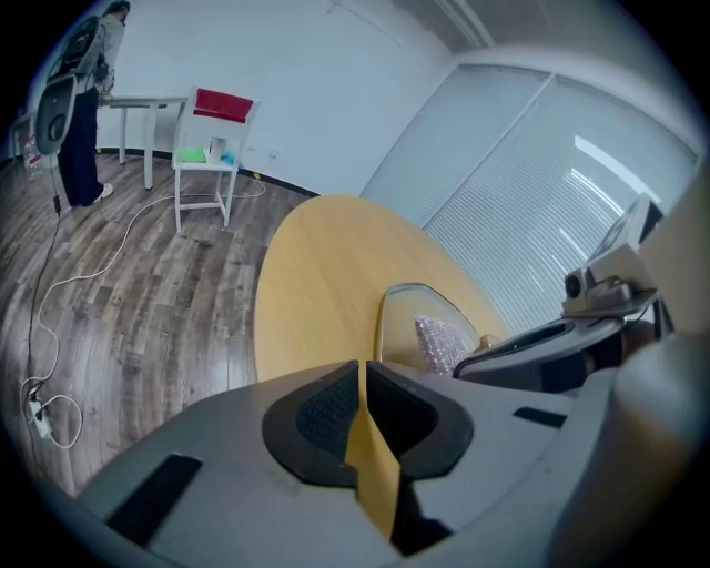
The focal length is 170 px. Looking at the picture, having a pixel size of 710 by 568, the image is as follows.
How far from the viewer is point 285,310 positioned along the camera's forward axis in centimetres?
13.4

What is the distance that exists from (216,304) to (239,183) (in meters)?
1.445

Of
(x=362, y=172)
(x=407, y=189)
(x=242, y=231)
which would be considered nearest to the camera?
(x=242, y=231)

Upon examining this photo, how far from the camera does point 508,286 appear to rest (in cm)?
67.9

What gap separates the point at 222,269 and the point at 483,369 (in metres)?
1.184

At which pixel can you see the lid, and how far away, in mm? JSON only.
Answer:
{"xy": [399, 323], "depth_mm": 203}

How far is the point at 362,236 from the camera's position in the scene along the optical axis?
0.309 meters

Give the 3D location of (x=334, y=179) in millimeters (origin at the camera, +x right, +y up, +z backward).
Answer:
(-285, 1237, -1807)

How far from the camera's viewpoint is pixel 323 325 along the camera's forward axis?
145 millimetres

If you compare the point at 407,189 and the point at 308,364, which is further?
the point at 407,189

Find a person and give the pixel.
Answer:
[83,112]

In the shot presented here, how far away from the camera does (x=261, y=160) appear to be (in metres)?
1.482

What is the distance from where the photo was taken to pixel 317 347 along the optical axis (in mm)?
129

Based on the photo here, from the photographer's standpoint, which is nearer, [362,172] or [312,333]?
[312,333]

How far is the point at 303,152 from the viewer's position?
60.14 inches

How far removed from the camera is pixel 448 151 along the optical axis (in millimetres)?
1004

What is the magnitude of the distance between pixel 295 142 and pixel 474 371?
2191 mm

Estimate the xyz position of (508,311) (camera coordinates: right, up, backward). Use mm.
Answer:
(745, -142, -662)

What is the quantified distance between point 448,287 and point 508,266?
0.610 meters

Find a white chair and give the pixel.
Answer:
(212,134)
